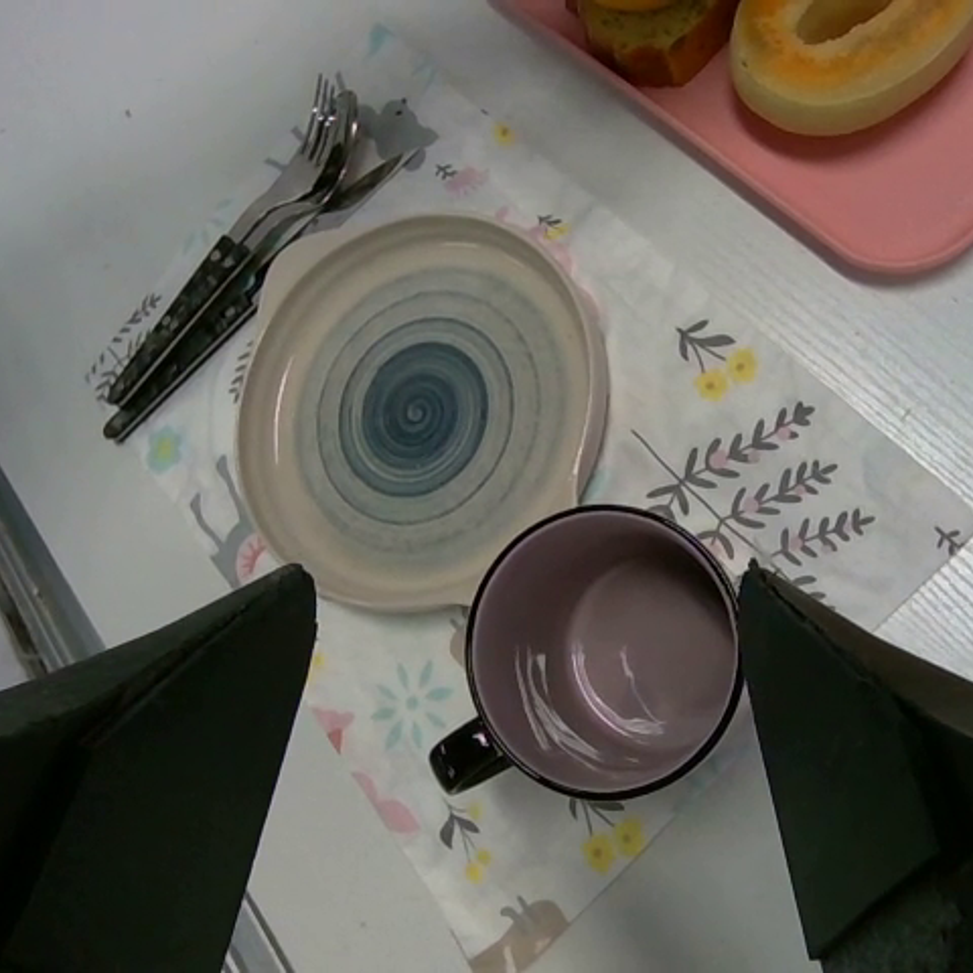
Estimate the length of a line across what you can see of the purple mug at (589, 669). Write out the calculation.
True span ≈ 8.8 cm
Edge pixels: (582, 798), (598, 505)
Span in pixels = sqrt((598 - 582)^2 + (798 - 505)^2) = 293 px
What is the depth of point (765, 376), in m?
0.325
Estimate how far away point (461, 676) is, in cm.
34.8
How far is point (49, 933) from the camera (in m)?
0.073
